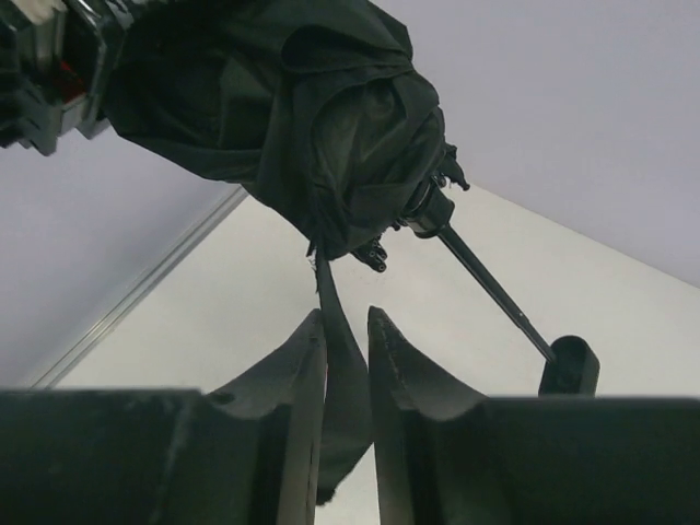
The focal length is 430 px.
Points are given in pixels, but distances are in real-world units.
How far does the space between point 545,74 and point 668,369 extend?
0.421 metres

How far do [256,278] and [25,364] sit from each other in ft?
1.130

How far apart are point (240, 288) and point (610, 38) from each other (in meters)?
0.545

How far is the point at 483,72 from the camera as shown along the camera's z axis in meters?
0.558

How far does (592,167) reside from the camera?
0.564m

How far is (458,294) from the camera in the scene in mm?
623

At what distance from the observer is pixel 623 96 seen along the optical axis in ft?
1.579

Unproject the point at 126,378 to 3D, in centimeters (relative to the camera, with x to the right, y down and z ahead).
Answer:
(-29.7, 14.7, 55.8)

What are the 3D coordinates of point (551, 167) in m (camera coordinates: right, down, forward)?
(0.282, -0.141, 0.601)

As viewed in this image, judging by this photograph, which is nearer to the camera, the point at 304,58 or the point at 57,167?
the point at 304,58

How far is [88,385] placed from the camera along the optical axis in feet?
1.822

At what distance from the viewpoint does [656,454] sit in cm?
3.5

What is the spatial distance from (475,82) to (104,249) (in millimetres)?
569

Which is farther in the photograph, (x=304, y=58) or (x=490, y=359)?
(x=490, y=359)

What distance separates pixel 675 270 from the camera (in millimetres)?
605

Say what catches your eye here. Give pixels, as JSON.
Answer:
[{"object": "umbrella", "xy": [317, 109]}, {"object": "knob handle", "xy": [569, 366]}, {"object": "shaft", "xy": [487, 284]}]

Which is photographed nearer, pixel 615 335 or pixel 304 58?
pixel 304 58

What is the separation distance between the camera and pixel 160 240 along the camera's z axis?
2.262ft
